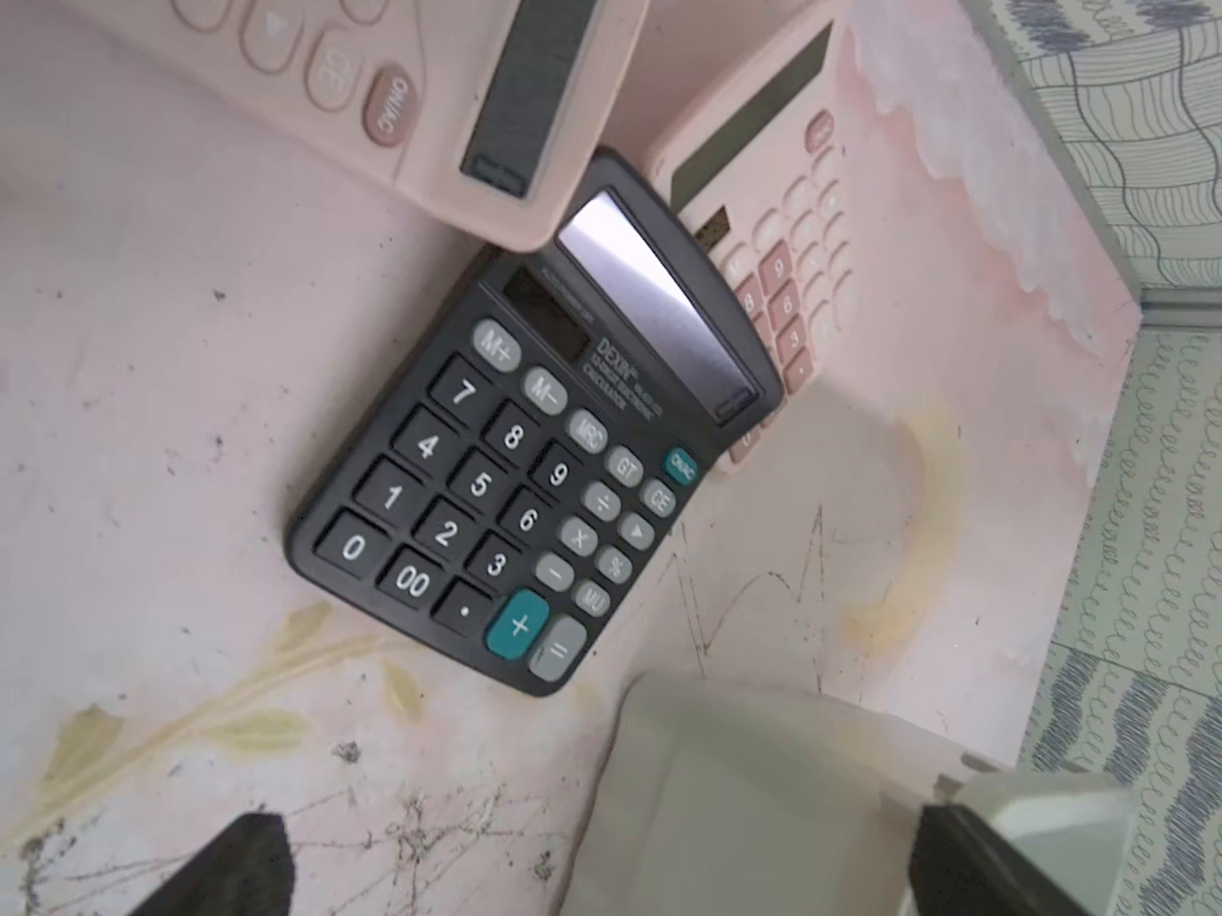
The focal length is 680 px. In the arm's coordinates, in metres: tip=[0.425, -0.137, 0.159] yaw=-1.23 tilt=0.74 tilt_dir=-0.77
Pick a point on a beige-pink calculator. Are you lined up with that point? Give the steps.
Beige-pink calculator: pixel (416, 14)
Going straight down, the gripper lands at: (302, 584)
Error right in the picture ≈ 0.028 m
Error up in the picture ≈ 0.142 m
Picture right, in the arm's axes = (cos(yaw), sin(yaw)) = (cos(-1.23), sin(-1.23)) = (0.334, -0.942)
Picture up, in the arm's axes = (-sin(yaw), cos(yaw)) = (0.942, 0.334)
Move = error right * picture right + error up * picture up = 0.028 * (0.334, -0.942) + 0.142 * (0.942, 0.334) = (0.143, 0.021) m
New position = tip + move = (0.425, -0.137) + (0.143, 0.021) = (0.568, -0.116) m
Length of the move = sqrt(0.143^2 + 0.021^2) = 0.145 m
Lined up (within 0.02 m)? 0.145 >= 0.02, so no
